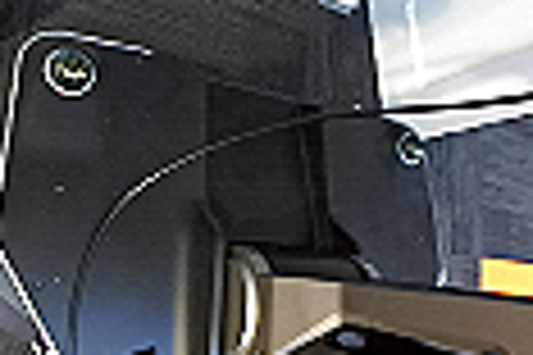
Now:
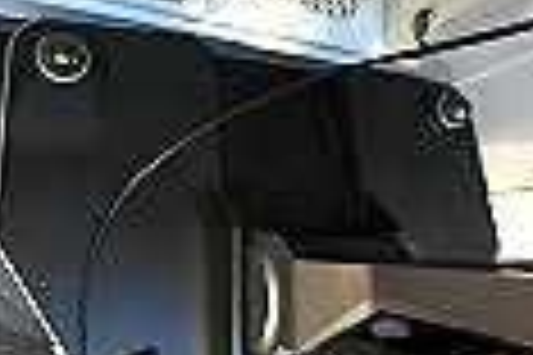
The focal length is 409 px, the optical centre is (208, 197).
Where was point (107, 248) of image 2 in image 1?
[101, 253]
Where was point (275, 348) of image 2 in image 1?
[251, 352]
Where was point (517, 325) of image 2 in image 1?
[457, 338]
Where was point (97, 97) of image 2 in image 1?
[100, 113]
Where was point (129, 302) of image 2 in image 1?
[118, 306]
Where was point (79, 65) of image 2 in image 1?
[85, 81]
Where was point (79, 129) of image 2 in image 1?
[81, 141]
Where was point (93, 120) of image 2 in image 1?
[94, 134]
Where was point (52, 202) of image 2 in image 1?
[52, 208]
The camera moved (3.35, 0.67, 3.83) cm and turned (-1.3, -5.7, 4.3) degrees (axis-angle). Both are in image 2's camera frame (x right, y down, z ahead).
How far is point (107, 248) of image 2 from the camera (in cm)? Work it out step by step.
In image 1: (101, 253)
Lens distortion: small
Corrected for the turn = (101, 253) rotated by (1.3, 5.7, -4.3) degrees = (148, 249)
Disparity in x = 148 - 107 = 41 px
Pixels from centre = 148 - 208 = -60 px
Depth = (focal length × move right - pixels from centre × move ahead) / disparity = (409 × 3.35 - (-60) × 3.83) / 41 = (1370.15 - (-229.8)) / 41 = 1599.95 / 41 = 39.0 cm
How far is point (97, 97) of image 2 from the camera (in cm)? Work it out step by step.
In image 1: (100, 113)
Lens distortion: small
Corrected for the turn = (100, 113) rotated by (1.3, 5.7, -4.3) degrees = (136, 112)
Disparity in x = 136 - 97 = 39 px
Pixels from centre = 136 - 208 = -72 px
Depth = (focal length × move right - pixels from centre × move ahead) / disparity = (409 × 3.35 - (-72) × 3.83) / 39 = (1370.15 - (-275.76)) / 39 = 1645.91 / 39 = 42.2 cm
